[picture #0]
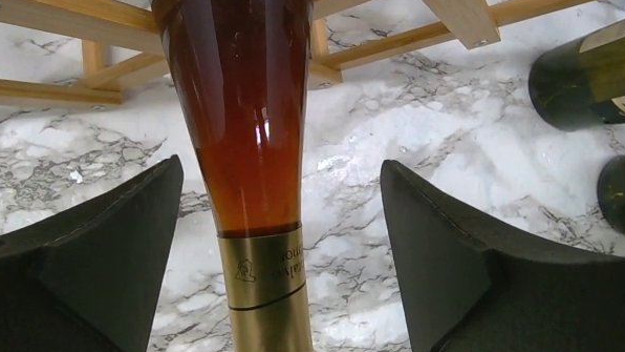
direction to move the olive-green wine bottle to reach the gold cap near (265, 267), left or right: left
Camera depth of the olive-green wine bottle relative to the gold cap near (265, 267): farther.
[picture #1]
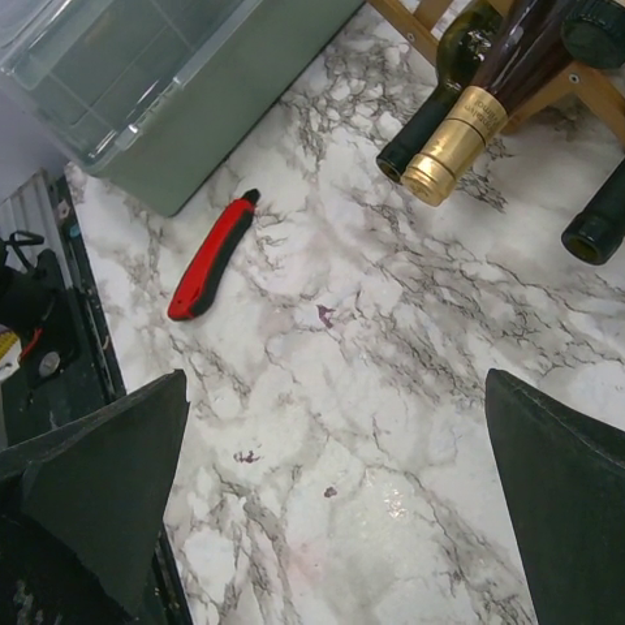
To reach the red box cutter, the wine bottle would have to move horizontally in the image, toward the left.
